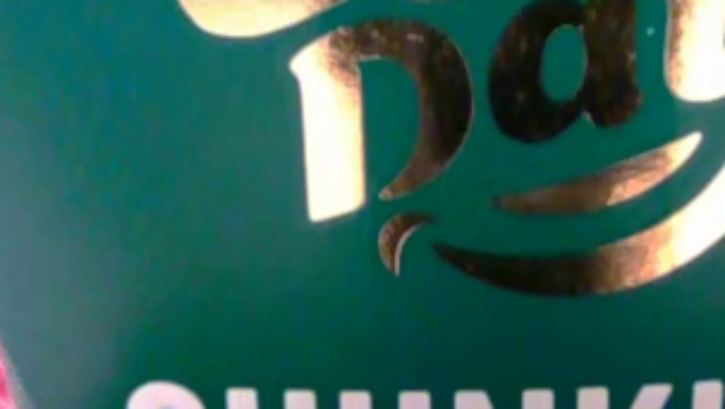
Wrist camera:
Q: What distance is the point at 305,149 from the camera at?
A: 0.05 meters.
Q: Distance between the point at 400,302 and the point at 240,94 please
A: 0.02 meters.
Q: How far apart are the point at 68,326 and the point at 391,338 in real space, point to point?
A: 0.02 meters.
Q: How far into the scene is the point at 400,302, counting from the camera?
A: 0.06 meters.
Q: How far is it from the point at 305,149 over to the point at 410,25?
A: 0.01 meters.
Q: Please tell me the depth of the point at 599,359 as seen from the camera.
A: 0.05 meters.
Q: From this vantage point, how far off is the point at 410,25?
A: 0.05 meters.
